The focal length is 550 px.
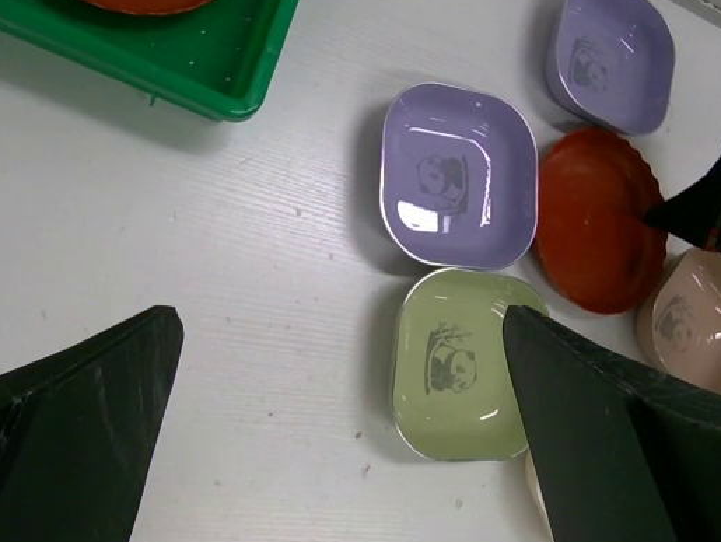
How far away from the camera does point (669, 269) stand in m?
0.523

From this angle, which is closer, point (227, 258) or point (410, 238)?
point (227, 258)

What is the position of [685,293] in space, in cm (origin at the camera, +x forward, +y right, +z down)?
(56.0, 33.4, 2.3)

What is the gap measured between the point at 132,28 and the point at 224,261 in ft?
0.557

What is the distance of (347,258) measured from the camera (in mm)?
422

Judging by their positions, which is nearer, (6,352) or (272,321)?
(6,352)

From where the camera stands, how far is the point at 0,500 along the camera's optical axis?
0.254 feet

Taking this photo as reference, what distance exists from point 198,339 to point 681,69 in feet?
1.881

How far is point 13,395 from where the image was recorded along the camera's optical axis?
0.281 ft

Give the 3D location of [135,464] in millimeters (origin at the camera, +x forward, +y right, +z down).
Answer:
(122, -50, 43)

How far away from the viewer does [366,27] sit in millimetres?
439

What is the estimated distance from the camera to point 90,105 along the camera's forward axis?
35.7 centimetres

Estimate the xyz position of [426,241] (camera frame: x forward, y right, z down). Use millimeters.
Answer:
(448, 54, -24)

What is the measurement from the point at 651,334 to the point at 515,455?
17.4cm

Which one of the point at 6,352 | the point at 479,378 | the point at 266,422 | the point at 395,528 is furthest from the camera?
the point at 479,378

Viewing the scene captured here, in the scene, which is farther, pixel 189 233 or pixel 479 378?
pixel 479 378

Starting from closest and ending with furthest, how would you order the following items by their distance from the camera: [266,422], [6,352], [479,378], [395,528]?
[6,352] < [266,422] < [395,528] < [479,378]

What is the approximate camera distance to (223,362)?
38.1 centimetres

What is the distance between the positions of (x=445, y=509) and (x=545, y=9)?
461 millimetres

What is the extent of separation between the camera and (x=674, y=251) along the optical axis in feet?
1.840

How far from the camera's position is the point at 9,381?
92 millimetres

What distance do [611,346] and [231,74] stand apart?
41.6cm

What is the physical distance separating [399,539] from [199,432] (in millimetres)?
178
